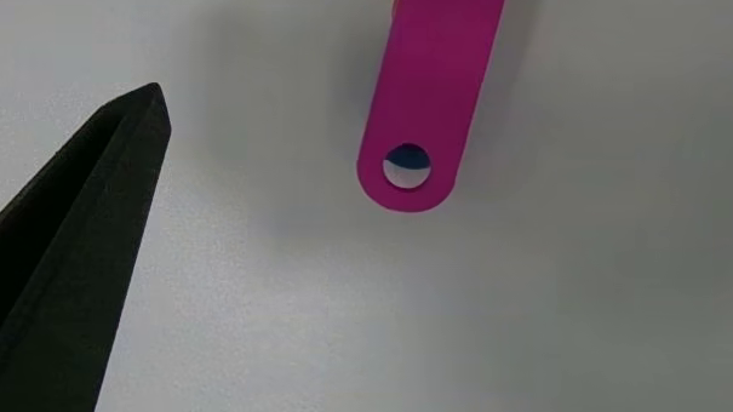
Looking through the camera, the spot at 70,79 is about 159 millimetres away.
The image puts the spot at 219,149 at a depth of 162 millimetres.
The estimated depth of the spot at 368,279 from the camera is 168 millimetres.
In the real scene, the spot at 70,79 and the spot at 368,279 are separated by 72 millimetres, point to point.
